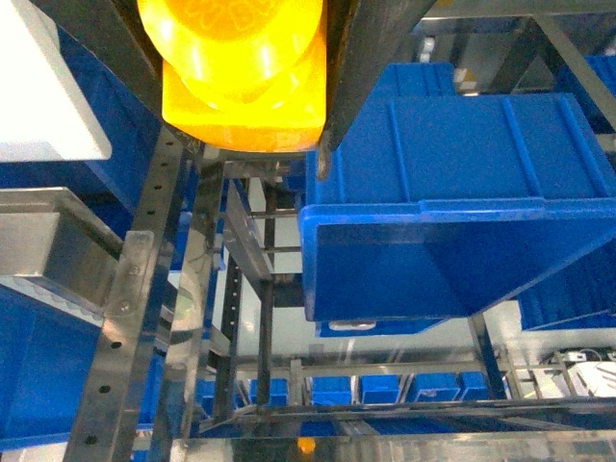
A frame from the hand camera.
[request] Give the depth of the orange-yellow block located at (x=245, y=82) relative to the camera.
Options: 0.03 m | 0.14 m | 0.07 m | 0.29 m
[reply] 0.07 m
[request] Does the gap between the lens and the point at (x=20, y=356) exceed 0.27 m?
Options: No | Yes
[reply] Yes
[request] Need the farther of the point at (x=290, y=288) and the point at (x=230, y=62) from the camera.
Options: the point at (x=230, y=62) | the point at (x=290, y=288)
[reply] the point at (x=290, y=288)
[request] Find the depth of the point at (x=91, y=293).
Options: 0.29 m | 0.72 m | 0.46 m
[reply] 0.46 m
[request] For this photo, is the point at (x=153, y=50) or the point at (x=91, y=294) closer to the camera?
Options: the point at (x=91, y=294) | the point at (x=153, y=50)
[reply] the point at (x=153, y=50)
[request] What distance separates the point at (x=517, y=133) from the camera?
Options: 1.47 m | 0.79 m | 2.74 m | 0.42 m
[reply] 0.42 m
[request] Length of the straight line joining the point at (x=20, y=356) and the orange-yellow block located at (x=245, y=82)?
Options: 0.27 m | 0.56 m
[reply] 0.56 m
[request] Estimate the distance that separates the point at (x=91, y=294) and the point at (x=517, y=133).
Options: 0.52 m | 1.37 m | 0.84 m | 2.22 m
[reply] 0.52 m
